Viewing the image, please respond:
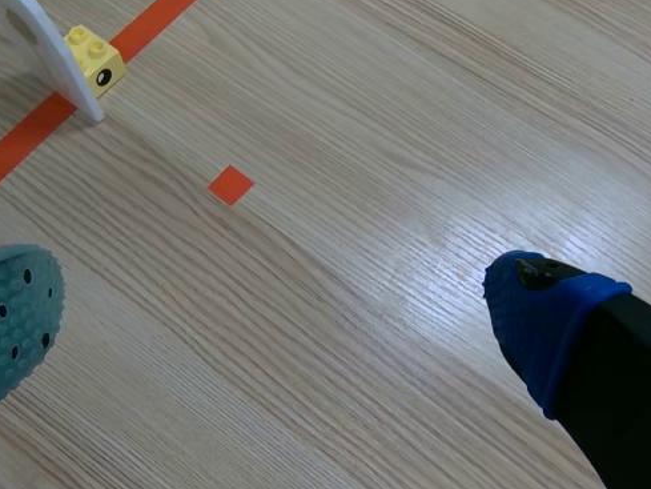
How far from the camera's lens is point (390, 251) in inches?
11.76

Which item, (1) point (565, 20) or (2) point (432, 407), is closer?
(2) point (432, 407)

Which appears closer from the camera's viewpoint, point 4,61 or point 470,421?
point 470,421

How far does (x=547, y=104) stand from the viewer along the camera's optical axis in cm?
34.0

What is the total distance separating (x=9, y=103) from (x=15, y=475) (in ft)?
0.696

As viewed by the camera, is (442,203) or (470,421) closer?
(470,421)

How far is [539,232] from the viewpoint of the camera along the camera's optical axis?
30.9 centimetres

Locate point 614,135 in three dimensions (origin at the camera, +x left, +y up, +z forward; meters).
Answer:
(-0.187, 0.071, 0.336)

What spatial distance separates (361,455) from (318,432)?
2.4cm

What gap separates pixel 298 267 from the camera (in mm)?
292

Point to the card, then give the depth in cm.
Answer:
(35, 39), 26.7 cm

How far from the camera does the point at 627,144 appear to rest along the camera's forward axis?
13.17 inches

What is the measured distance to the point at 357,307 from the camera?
28.6 cm

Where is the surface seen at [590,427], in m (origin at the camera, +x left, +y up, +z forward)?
(-0.044, -0.030, 0.086)

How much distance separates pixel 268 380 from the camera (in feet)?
0.884

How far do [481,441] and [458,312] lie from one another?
68 millimetres

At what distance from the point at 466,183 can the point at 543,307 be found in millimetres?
233

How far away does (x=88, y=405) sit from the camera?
25.9 cm
